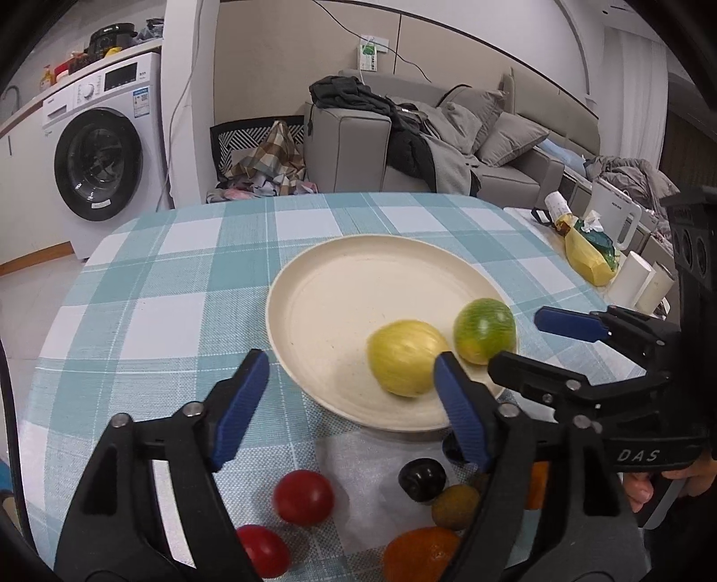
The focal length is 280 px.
What distance separates the spot at (226, 161) from the camera?
a. 1327 mm
b. 625 mm
a.
I need to know: is the teal-and-white checked tablecloth located at (170, 278) over 340 mm from the camera?
a. No
b. Yes
a.
Nearer to camera: the round yellow citrus fruit located at (407, 358), or the wide cream-coloured round plate located at (339, 286)?
a. the round yellow citrus fruit
b. the wide cream-coloured round plate
a.
Is the spot at (180, 213) nearer to the camera than the dark plum located at (421, 478), or the other way round?
a. the dark plum located at (421, 478)
b. the spot at (180, 213)
a.
Estimate the camera's range to the spot at (264, 369).
a. 189 mm
b. 104 mm
c. 31 mm
d. 57 mm
b.
Looking at this photo, is the spot at (286, 513) farther from the camera than the spot at (354, 338)?
a. Yes
b. No
b.
Which lies at a shorter distance from the camera: the spot at (473, 480) or the spot at (333, 507)?
a. the spot at (473, 480)
b. the spot at (333, 507)
b.
Could you work out the distance between the spot at (180, 213) and the round yellow citrus fruit located at (407, 358)?
a. 368 mm
b. 195 mm
a.
